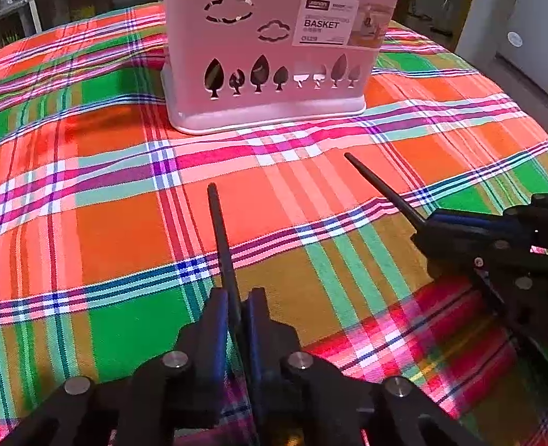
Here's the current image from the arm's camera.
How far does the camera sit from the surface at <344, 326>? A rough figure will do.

About 13 centimetres

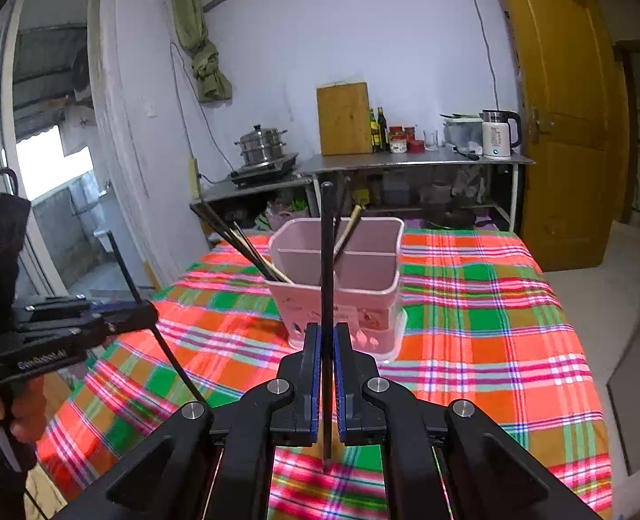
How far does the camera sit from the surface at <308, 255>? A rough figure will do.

About 32 centimetres

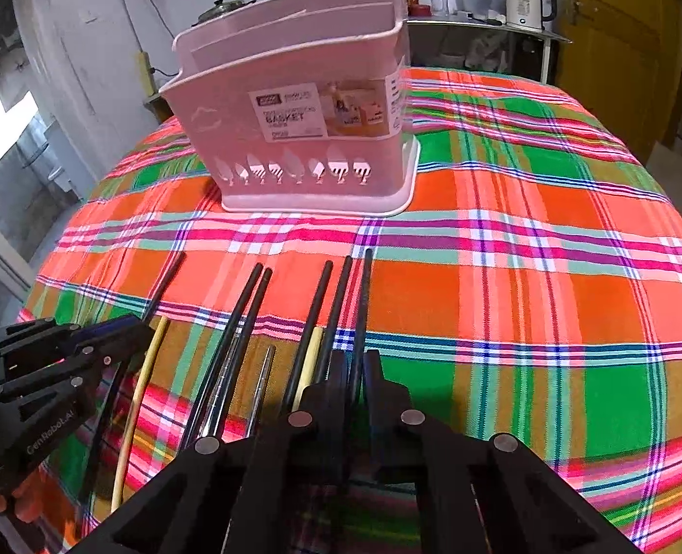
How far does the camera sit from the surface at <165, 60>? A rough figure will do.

About 102 centimetres

